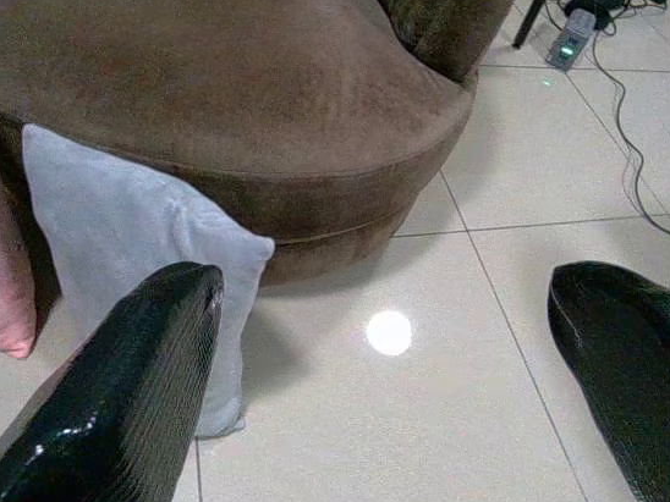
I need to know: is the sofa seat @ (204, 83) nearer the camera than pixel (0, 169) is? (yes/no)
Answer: Yes
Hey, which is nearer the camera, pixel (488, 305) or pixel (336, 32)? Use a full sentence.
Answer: Comparing pixel (488, 305) with pixel (336, 32), the nearer to the camera is pixel (336, 32).
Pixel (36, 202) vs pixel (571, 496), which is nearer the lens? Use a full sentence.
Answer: Of pixel (36, 202) and pixel (571, 496), the lower depth value goes to pixel (36, 202).
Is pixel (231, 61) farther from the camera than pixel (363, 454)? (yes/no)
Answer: No
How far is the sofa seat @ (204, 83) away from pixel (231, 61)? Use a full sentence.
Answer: The 3D distance between the sofa seat @ (204, 83) and pixel (231, 61) comes to 4.7 cm.
